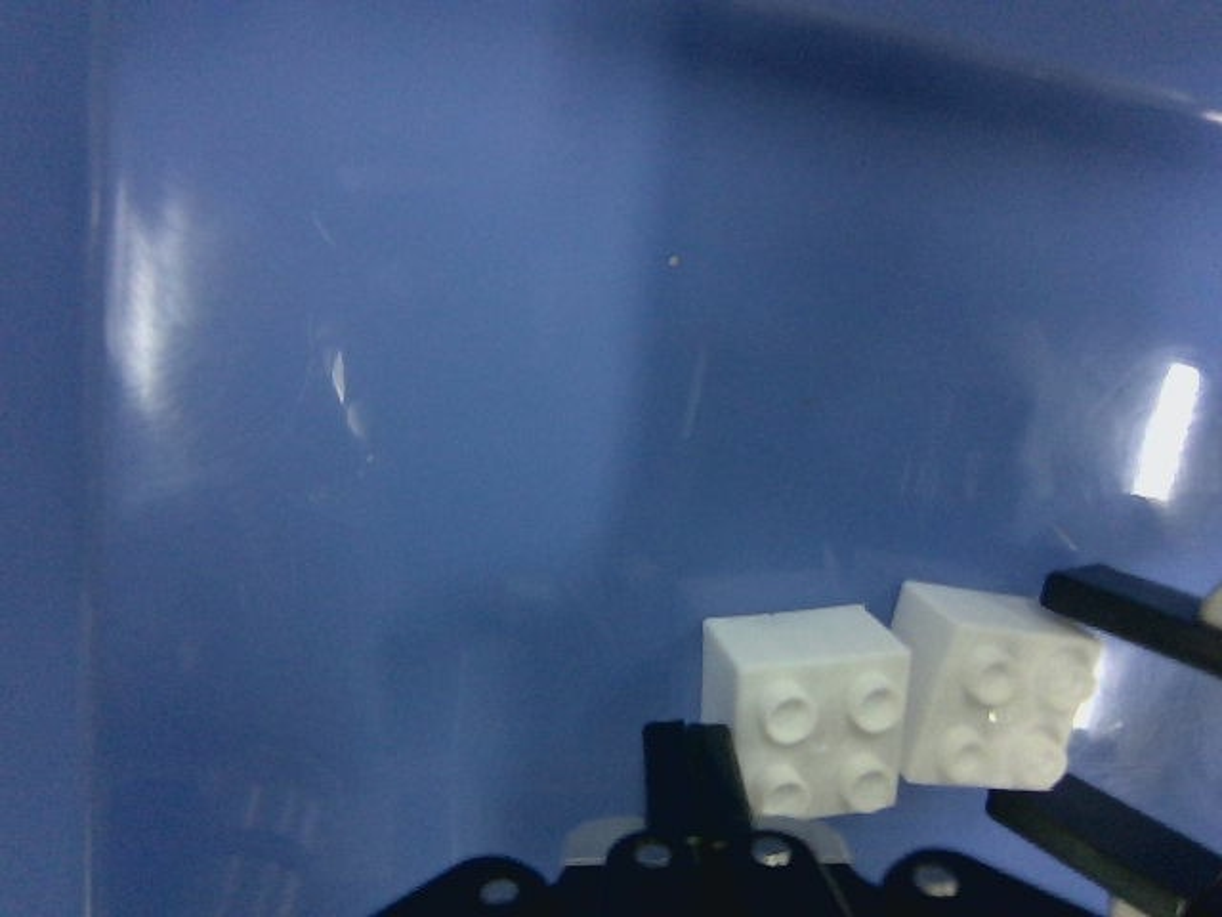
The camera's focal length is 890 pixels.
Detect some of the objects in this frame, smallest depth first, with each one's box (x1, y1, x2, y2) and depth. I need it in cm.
1. white toy brick: [703, 606, 909, 818]; 14.9 cm
2. white toy brick: [892, 581, 1100, 789]; 15.8 cm

